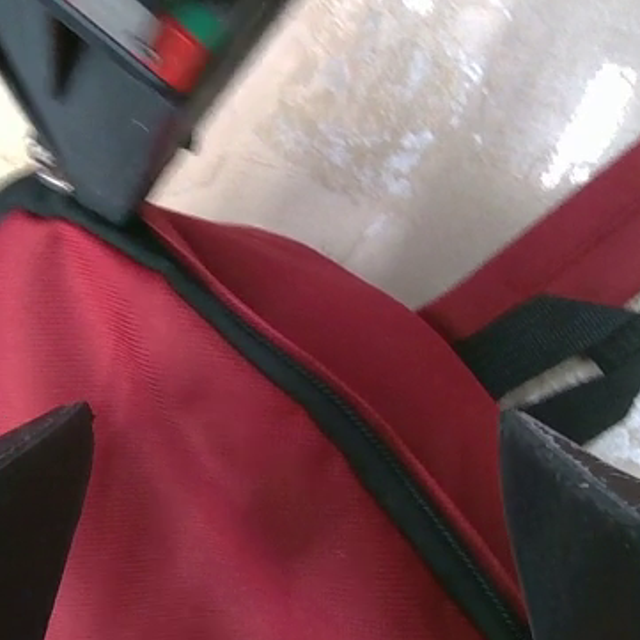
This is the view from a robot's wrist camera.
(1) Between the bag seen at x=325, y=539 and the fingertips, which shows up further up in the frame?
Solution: The fingertips are further up in the frame.
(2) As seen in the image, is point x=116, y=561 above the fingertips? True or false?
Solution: False.
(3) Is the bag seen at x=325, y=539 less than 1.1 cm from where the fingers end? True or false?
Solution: False.
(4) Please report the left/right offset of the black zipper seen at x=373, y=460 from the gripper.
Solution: My estimate is 0.7 in right.
